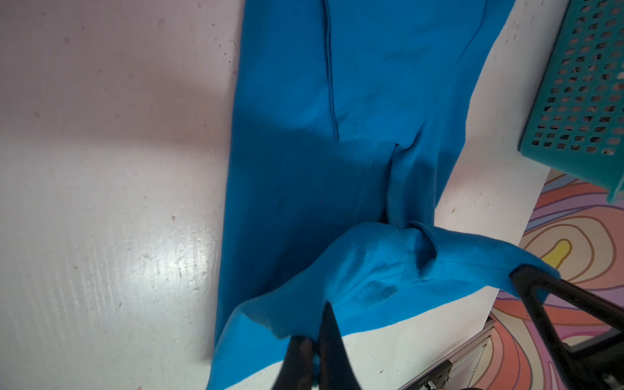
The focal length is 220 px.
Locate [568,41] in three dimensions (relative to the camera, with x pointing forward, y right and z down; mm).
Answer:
(269, 315, -173)

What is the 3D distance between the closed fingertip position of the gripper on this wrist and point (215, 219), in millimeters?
86

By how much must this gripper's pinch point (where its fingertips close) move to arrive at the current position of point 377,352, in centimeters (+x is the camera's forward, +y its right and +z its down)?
(21.5, 9.2, 16.2)

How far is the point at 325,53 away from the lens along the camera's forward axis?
132 millimetres

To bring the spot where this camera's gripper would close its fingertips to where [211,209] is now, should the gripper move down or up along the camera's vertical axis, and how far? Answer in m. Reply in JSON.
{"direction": "up", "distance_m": 0.040}

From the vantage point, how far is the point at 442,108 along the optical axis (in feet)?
0.64

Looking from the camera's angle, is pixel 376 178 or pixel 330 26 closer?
pixel 330 26

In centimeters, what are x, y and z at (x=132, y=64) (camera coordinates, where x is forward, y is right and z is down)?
(10.2, -8.5, -5.5)

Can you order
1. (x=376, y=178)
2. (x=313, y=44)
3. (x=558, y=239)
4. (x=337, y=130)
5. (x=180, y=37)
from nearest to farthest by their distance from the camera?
1. (x=180, y=37)
2. (x=313, y=44)
3. (x=337, y=130)
4. (x=376, y=178)
5. (x=558, y=239)

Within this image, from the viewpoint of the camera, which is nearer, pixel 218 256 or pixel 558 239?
pixel 218 256

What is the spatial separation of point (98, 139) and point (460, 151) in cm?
28.7

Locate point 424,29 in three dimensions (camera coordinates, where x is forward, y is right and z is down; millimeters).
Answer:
(154, 79, -107)

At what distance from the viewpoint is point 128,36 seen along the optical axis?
0.10 metres

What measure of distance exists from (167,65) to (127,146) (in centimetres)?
4.3

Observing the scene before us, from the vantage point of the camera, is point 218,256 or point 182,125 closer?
point 182,125

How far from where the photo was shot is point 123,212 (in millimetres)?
118

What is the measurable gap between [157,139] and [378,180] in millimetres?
155

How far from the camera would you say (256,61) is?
121 mm

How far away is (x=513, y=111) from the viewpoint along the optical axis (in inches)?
11.42

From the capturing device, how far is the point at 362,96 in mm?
148

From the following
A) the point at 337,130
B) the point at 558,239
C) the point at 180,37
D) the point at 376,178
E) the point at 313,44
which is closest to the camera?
the point at 180,37

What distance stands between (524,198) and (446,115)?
346mm

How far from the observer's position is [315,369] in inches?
2.57

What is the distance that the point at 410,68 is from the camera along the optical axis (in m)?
0.16

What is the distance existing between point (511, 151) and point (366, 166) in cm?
29.3

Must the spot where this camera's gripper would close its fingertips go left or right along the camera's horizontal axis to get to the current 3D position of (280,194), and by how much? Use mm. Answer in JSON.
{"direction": "left", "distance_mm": 21}

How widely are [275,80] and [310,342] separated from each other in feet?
0.40
